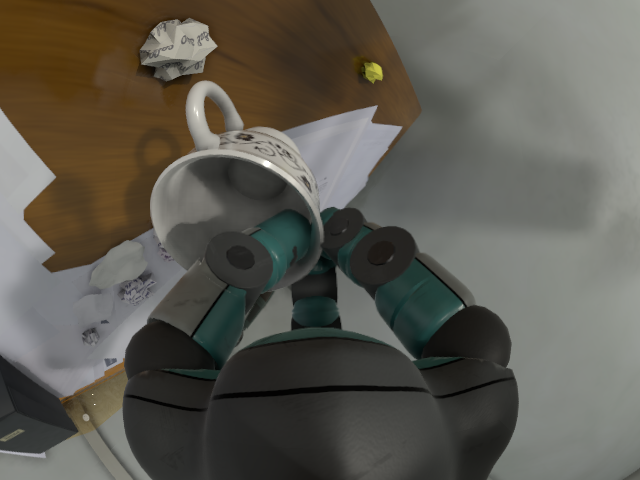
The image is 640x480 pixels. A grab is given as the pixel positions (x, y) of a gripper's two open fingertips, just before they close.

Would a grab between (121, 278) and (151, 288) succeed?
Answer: Yes

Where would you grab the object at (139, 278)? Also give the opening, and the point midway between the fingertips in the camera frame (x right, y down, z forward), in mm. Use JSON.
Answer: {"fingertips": [[109, 299], [161, 269]], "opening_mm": 65, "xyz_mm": [-185, 44, 219]}

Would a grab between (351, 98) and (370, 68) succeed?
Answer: No

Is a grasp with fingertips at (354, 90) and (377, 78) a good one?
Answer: No

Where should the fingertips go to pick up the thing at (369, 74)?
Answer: [[357, 84], [377, 54]]

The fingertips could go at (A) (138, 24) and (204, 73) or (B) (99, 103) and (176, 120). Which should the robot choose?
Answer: A

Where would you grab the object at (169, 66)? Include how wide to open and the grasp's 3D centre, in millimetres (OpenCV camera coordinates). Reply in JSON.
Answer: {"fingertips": [[143, 93], [213, 5]], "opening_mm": 60, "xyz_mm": [-75, -100, 99]}

